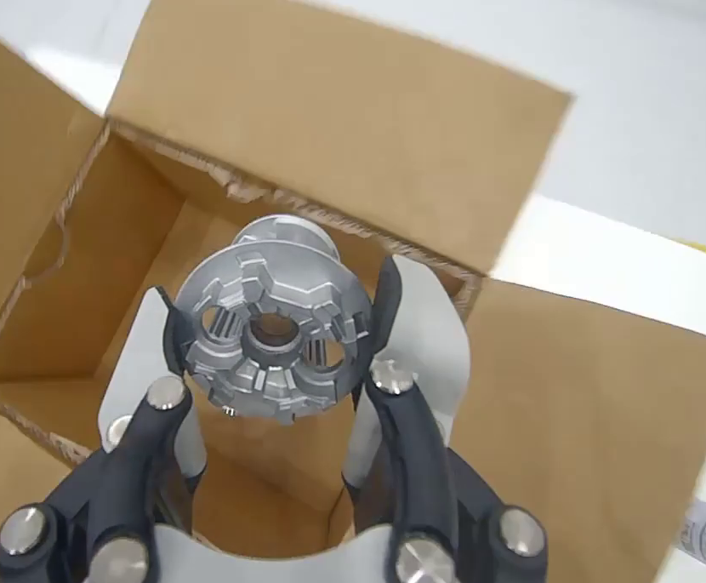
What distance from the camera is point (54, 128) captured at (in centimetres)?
27.1

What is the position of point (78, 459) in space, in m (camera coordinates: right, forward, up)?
(-0.187, 0.261, -0.117)

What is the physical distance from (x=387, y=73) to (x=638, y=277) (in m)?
0.322

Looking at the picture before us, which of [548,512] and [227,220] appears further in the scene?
[227,220]

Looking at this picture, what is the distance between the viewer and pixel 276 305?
0.110 m

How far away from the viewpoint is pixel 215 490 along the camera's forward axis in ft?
1.070

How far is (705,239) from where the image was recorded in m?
1.013

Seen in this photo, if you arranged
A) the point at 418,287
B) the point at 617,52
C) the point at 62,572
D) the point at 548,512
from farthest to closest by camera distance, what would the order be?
the point at 617,52 → the point at 548,512 → the point at 418,287 → the point at 62,572

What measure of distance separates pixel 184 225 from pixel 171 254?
0.035m

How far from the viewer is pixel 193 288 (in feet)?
0.368

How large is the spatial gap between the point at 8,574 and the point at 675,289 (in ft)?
1.683

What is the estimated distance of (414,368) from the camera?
0.097 meters

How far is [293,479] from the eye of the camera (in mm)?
396

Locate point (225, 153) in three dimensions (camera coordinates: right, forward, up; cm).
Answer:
(-9.1, 27.7, 9.5)

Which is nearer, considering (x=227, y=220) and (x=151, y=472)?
(x=151, y=472)

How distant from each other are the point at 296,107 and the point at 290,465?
0.318m

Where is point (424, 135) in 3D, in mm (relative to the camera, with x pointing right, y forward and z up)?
(44, 262, 96)

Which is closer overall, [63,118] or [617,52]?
[63,118]

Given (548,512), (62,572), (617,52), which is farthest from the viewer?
(617,52)

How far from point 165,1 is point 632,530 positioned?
44.3cm

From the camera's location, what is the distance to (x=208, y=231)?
43.3 cm

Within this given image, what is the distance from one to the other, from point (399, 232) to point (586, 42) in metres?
1.194

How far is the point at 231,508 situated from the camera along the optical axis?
315mm
